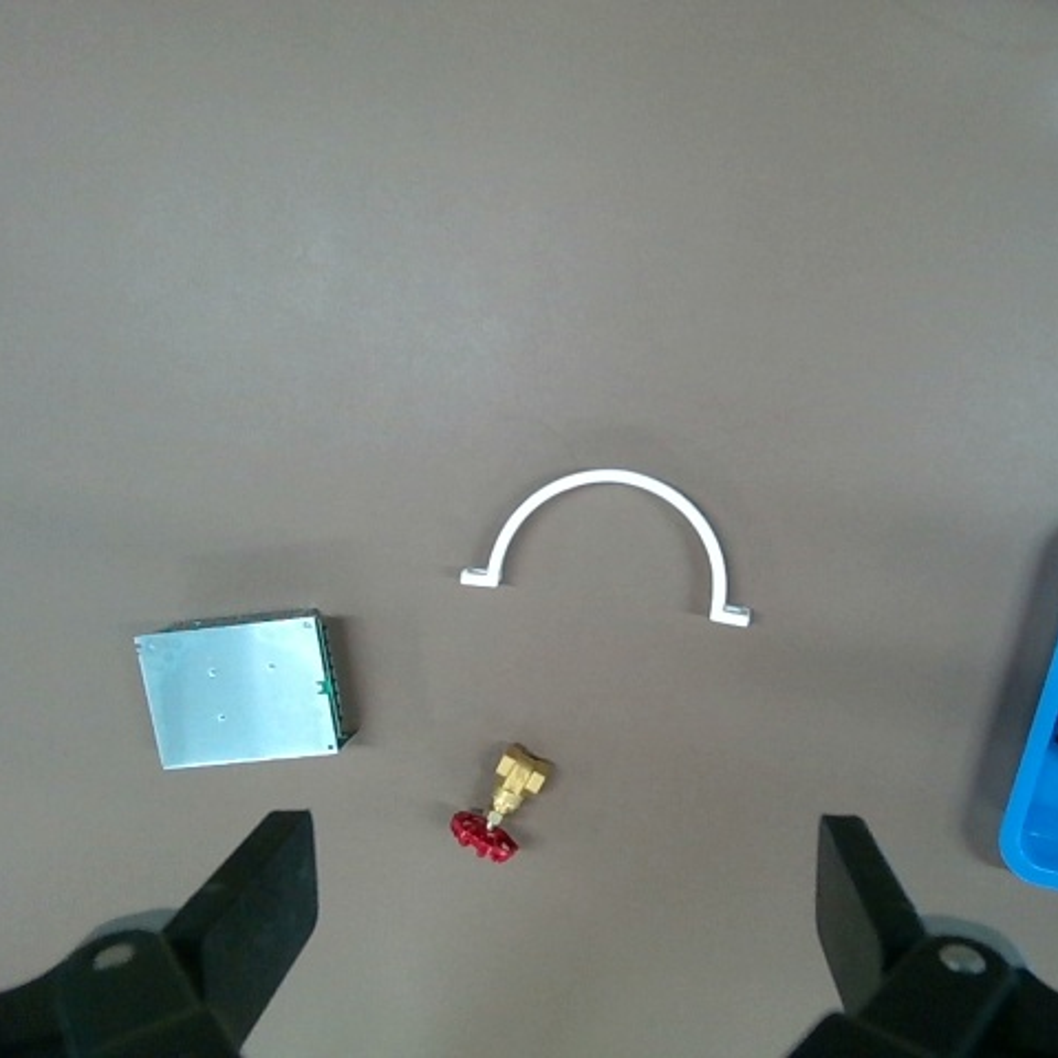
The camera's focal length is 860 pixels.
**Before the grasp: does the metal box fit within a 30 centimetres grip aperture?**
yes

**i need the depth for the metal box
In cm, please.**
58.8

